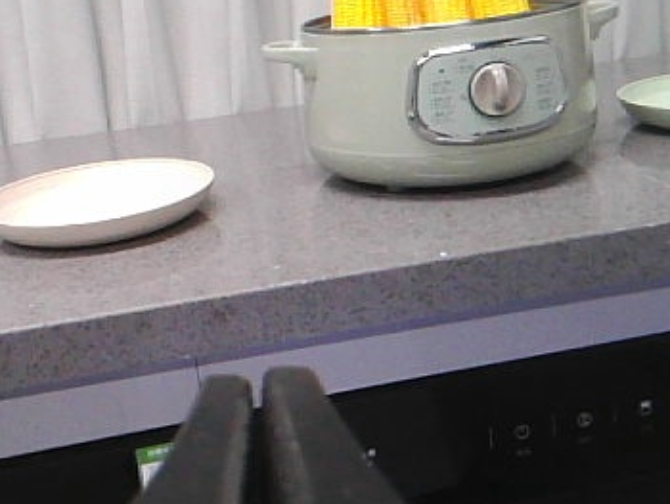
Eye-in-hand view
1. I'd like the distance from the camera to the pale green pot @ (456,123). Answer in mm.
712 mm
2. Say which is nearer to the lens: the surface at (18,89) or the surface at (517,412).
the surface at (517,412)
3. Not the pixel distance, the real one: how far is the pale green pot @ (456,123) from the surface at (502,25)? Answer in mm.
78 mm
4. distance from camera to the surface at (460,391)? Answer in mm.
672 mm
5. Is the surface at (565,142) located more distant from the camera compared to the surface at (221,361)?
yes
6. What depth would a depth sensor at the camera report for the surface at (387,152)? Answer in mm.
738 mm
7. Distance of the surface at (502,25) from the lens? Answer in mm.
707 mm
